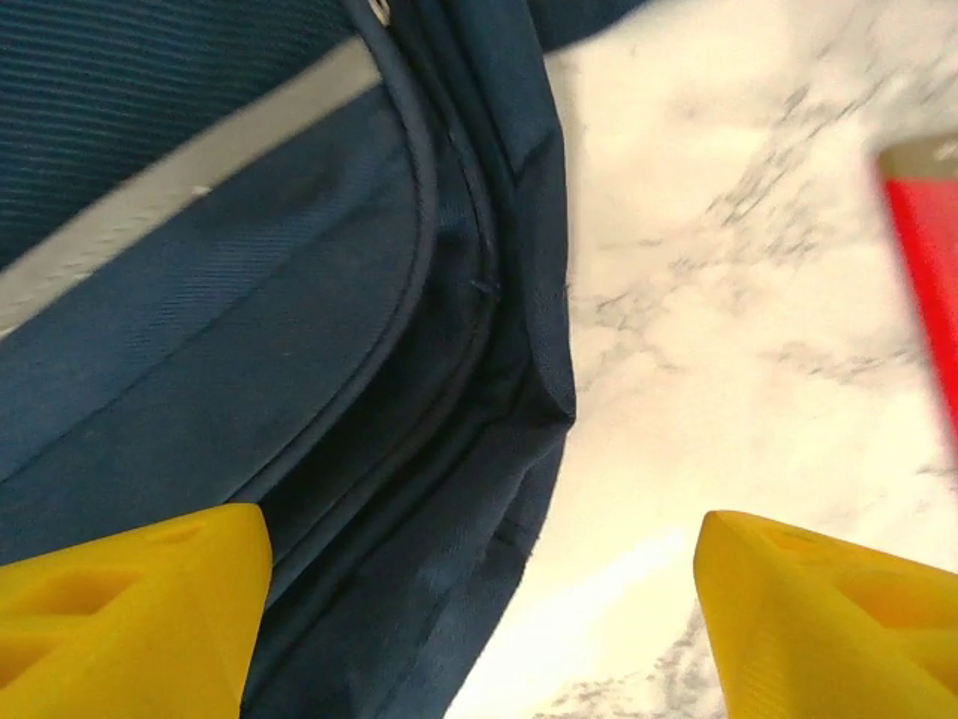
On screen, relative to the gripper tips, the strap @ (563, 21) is higher.
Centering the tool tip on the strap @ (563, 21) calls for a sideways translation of 1.1 in right.
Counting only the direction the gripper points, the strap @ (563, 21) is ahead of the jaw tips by 6.9 in.
